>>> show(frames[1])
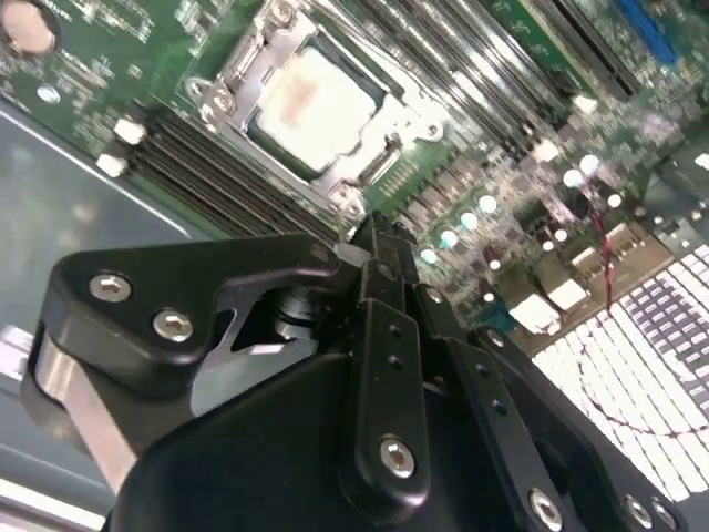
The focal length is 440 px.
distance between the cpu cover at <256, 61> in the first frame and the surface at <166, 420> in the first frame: 16.2 centimeters
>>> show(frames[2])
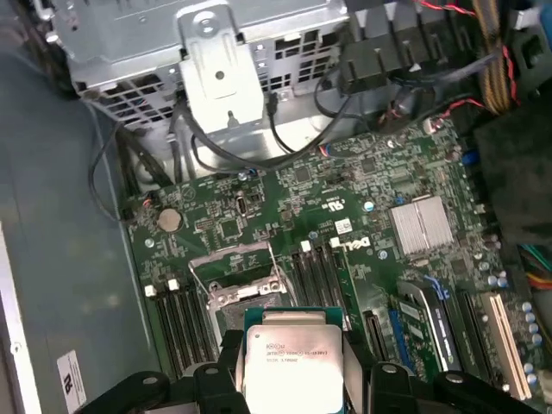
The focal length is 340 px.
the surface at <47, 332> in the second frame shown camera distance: 17.8 centimeters
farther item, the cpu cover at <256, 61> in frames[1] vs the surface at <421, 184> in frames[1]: The surface at <421, 184> in frames[1]
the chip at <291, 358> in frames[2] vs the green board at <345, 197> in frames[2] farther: The green board
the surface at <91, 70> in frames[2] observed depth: 22.9 centimeters
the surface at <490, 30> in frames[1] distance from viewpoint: 18.0 centimeters
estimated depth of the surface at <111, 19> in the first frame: 18.3 centimeters
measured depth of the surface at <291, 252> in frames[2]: 29.7 centimeters
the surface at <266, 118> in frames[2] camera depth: 32.0 centimeters
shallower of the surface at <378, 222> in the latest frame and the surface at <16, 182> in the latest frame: The surface at <16, 182> in the latest frame
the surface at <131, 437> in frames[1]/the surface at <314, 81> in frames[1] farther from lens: The surface at <314, 81> in frames[1]
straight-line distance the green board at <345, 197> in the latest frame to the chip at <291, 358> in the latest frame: 18.3 centimeters
